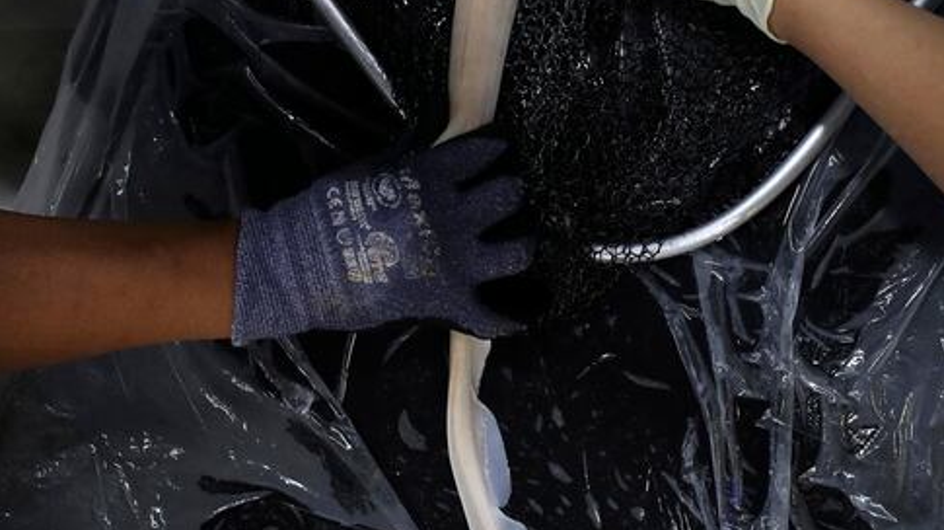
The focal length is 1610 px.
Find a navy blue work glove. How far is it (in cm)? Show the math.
Location: (382, 248)
Endpoints: (234, 287), (522, 205)
Span in pixels = √((522 - 234)² + (287 - 205)²) = 299 px
True span ≈ 17.8 cm
Distance from the camera = focal length · true span / span in pixels = 1610 · 17.8 / 299 = 95.8 cm
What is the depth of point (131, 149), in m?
1.09
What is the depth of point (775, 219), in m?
1.06
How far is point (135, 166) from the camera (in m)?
1.09
